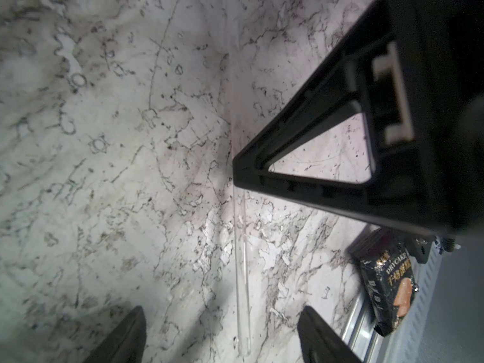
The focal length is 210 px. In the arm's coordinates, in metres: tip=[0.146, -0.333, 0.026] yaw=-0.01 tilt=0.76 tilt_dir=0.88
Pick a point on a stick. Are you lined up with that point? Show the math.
Stick: at (242, 265)
Where the gripper would land, going straight down: (197, 304)
Gap right in the picture ≈ 0.029 m
Gap up in the picture ≈ 0.015 m
Picture right, in the arm's axes = (cos(yaw), sin(yaw)) = (cos(-0.01), sin(-0.01)) = (1.000, -0.010)
Picture up, in the arm's axes = (-sin(yaw), cos(yaw)) = (0.010, 1.000)
Move = gap right × picture right + gap up × picture up = 0.029 × (1.000, -0.010) + 0.015 × (0.010, 1.000) = (0.029, 0.015) m
New position = tip + move = (0.146, -0.333) + (0.029, 0.015) = (0.175, -0.318) m
Length of the move = √(0.029² + 0.015²) = 0.033 m
Lined up (within 0.02 m)? 0.033 ≥ 0.02, so no
